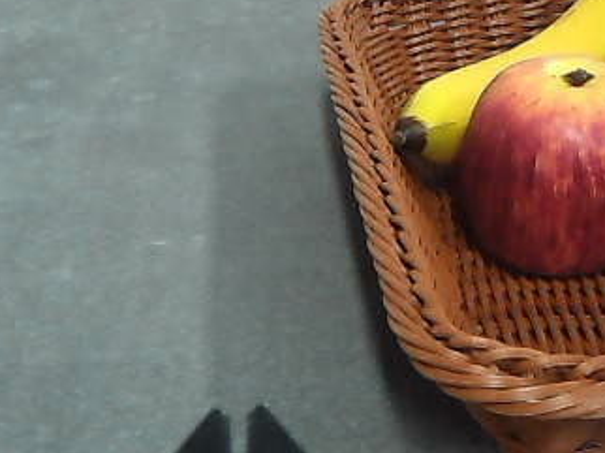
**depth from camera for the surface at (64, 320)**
332 millimeters

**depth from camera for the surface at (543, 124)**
295 millimeters

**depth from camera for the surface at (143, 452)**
274 millimeters

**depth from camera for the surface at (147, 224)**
389 millimeters

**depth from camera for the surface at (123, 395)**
296 millimeters

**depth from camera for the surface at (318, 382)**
297 millimeters

